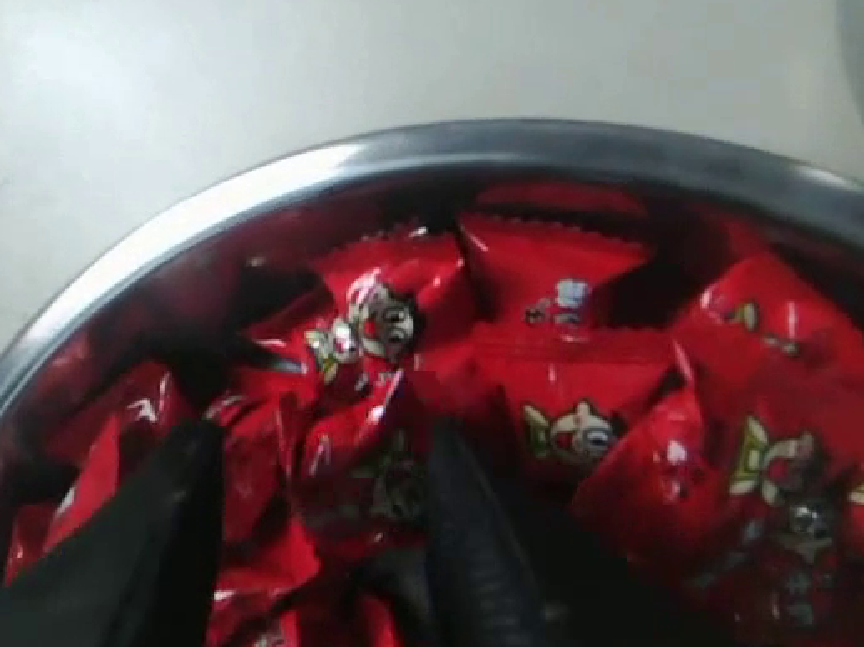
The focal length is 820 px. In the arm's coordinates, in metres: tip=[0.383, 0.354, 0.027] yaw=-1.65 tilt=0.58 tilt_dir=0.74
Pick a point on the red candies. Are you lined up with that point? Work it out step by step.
Red candies: at (532, 392)
Where the gripper would land: (376, 449)
Gap right in the picture ≈ 0.025 m
Gap up in the picture ≈ 0.011 m
Picture right, in the arm's axes = (cos(yaw), sin(yaw)) = (cos(-1.65), sin(-1.65)) = (-0.079, -0.997)
Picture up, in the arm's axes = (-sin(yaw), cos(yaw)) = (0.997, -0.079)
Move = gap right * picture right + gap up * picture up = 0.025 * (-0.079, -0.997) + 0.011 * (0.997, -0.079) = (0.009, -0.026) m
Target = tip + move = (0.383, 0.354) + (0.009, -0.026) = (0.392, 0.328) m
Length of the move = sqrt(0.009^2 + (-0.026)^2) = 0.028 m
Lined up (within 0.02 m)? 0.028 >= 0.02, so no
